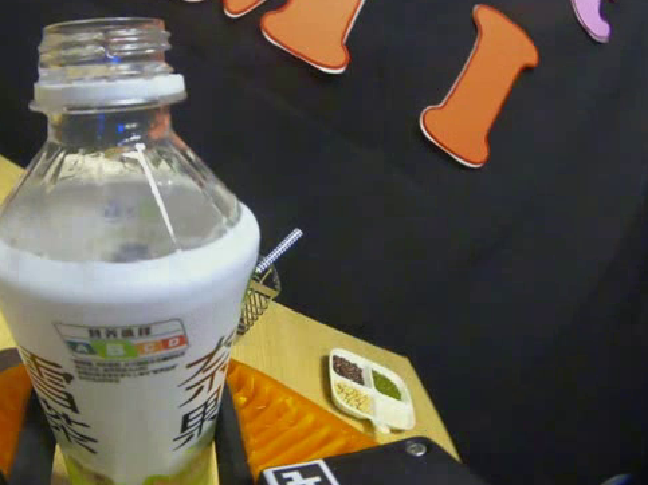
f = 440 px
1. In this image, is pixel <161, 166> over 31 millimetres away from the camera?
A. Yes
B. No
A.
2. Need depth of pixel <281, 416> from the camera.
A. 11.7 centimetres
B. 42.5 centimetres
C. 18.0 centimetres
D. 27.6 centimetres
A.
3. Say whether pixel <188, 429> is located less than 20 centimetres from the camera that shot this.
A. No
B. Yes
B.
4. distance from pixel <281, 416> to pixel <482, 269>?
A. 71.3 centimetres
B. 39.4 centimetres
A.
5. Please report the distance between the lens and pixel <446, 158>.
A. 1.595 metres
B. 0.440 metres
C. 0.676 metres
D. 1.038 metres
C.
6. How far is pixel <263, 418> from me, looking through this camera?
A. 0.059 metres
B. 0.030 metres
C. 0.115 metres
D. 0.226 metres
C.
